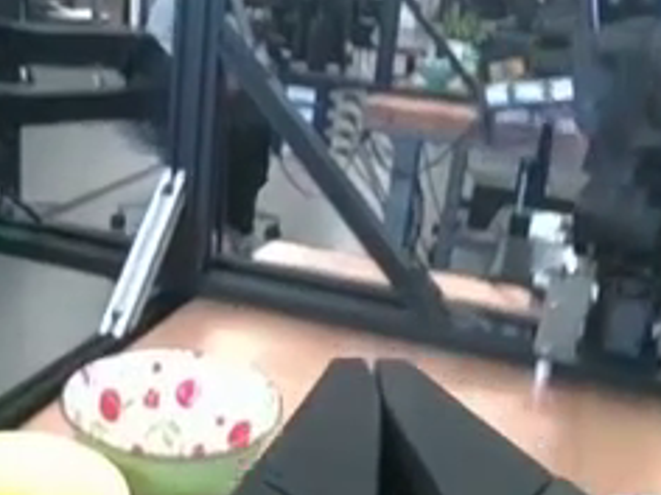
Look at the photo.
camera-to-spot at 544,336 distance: 71.8 cm.
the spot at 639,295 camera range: 68.1 cm.
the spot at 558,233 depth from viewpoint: 67.0 cm.
